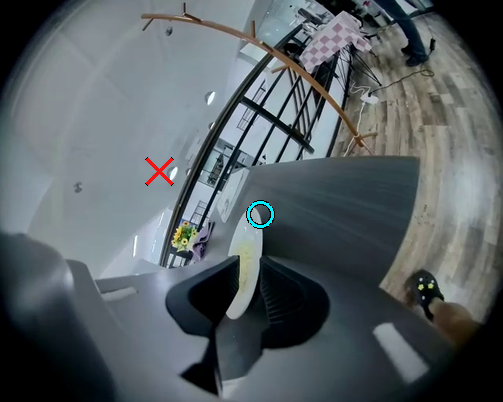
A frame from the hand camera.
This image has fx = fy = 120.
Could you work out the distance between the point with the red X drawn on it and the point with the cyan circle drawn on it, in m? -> 5.1 meters
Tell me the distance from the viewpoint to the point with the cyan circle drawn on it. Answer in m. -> 0.2 meters
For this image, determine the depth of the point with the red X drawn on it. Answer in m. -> 3.9 meters
